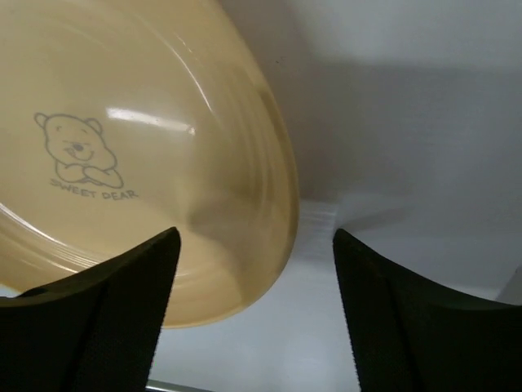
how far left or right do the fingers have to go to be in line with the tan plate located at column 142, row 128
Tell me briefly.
4.4 cm to the left, approximately.
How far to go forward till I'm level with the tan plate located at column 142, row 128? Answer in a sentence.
The tan plate located at column 142, row 128 is 1.9 cm ahead.
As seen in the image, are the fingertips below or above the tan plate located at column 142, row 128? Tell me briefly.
The fingertips appear below the tan plate located at column 142, row 128 in the image.
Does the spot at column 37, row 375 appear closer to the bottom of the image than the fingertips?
Yes.
